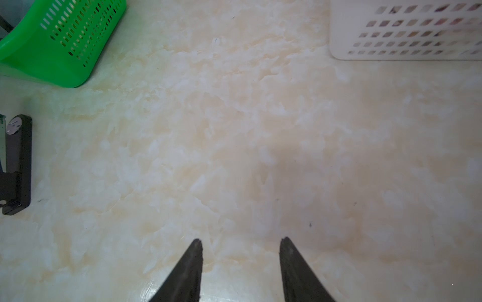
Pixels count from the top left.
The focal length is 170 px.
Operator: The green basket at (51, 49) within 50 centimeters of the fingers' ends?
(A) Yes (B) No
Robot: (A)
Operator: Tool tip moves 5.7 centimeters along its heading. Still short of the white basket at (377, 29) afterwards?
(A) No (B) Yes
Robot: (B)
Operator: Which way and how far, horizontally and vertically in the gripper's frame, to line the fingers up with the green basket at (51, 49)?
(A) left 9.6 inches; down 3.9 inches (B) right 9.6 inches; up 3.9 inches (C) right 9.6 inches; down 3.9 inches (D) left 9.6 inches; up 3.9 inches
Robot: (D)
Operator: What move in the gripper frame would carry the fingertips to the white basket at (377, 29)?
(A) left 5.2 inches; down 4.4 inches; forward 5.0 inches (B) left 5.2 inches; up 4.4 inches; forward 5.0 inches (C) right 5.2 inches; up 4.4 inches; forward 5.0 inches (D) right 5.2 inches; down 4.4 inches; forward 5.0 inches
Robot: (C)
